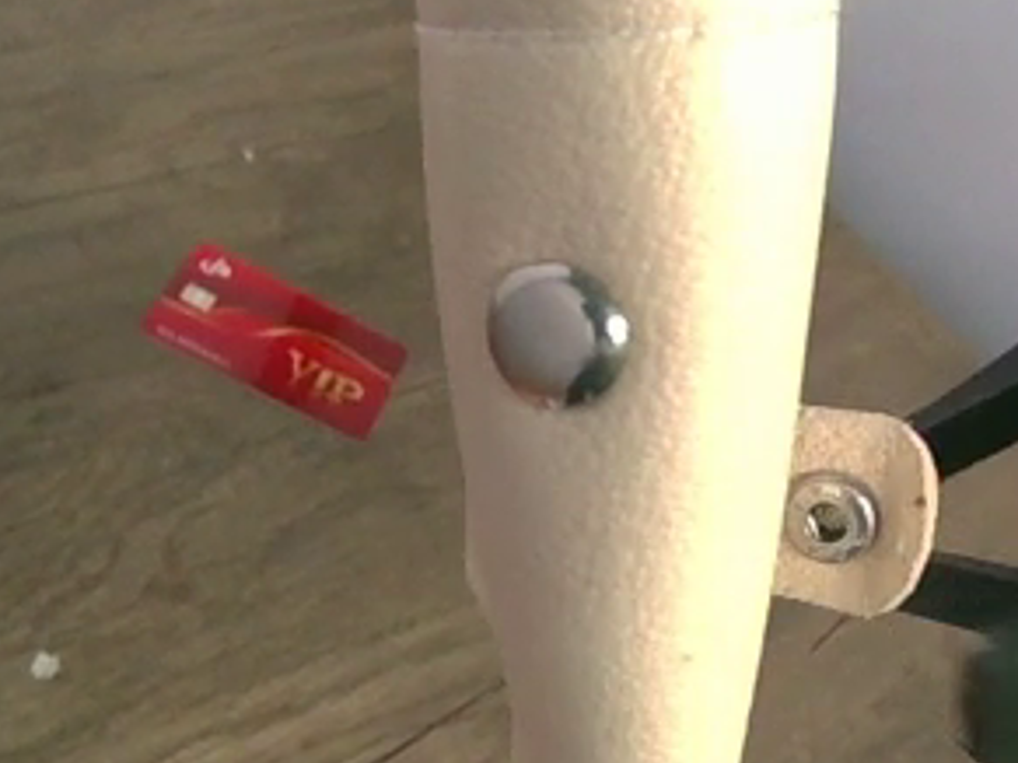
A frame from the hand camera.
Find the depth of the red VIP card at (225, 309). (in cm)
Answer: 48.6
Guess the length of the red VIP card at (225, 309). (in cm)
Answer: 8.6
